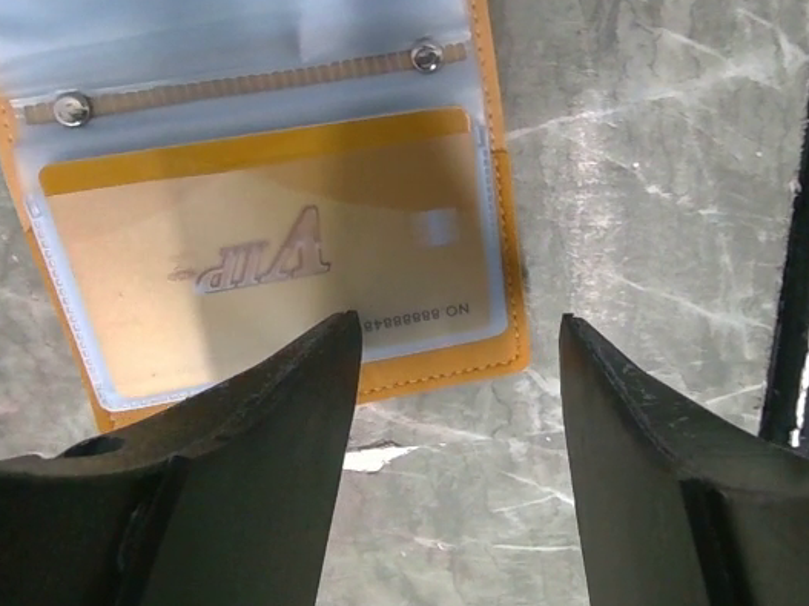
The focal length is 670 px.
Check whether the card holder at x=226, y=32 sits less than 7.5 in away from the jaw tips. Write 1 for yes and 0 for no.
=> 1
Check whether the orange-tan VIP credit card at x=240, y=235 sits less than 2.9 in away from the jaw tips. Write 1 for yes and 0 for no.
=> 1
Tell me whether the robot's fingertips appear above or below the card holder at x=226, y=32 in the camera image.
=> below
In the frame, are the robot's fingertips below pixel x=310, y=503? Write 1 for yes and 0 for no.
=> 0
